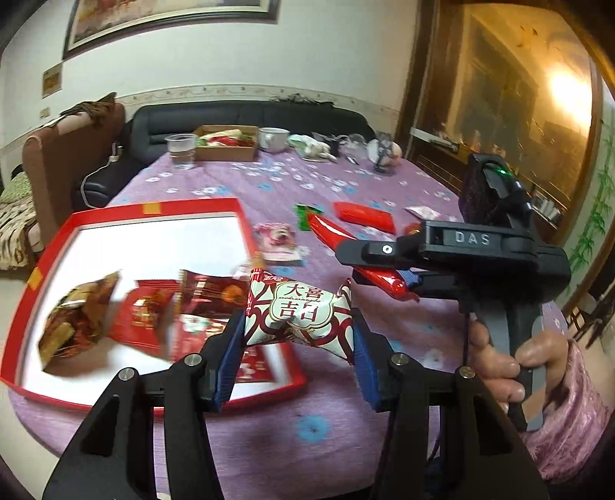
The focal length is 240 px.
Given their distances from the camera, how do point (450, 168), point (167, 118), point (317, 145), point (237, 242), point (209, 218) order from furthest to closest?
point (167, 118) → point (450, 168) → point (317, 145) → point (209, 218) → point (237, 242)

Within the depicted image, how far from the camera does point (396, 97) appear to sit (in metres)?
1.68

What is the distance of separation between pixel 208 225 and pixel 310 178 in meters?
0.27

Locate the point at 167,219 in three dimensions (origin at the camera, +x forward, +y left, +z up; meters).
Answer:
(0.292, 0.178, 0.045)

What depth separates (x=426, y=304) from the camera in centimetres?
24.6

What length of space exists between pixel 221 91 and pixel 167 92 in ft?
1.43

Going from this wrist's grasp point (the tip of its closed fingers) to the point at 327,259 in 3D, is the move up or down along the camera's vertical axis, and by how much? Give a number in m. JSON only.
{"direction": "up", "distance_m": 0.026}

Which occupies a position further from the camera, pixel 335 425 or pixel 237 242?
pixel 237 242

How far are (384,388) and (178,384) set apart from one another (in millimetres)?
67

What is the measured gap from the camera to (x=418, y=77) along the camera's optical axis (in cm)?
128.4

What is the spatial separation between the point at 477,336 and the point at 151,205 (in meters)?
0.38

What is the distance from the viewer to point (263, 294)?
11.1cm

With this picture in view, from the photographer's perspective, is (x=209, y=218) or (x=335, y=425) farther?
(x=209, y=218)

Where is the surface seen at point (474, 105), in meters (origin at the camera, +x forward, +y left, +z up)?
(1.078, -1.280, 1.048)

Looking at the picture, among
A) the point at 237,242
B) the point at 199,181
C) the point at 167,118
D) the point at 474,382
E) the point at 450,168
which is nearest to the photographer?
the point at 474,382

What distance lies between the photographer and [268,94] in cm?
151.8

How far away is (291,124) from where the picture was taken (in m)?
1.48

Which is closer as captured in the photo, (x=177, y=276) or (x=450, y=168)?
(x=177, y=276)

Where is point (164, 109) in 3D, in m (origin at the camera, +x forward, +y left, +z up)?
(1.254, 0.921, 1.005)

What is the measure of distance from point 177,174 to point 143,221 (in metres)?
0.20

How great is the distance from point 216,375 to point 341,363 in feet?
0.44

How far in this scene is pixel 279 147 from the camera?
2.102 feet

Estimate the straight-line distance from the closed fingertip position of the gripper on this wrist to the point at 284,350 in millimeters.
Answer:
57

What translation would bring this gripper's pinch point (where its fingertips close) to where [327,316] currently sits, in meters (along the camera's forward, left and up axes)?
(-0.029, -0.014, 0.007)

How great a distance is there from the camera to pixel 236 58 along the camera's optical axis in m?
1.28

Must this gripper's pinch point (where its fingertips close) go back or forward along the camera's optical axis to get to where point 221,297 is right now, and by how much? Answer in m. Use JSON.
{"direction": "forward", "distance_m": 0.064}

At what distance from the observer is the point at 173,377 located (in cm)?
6.3
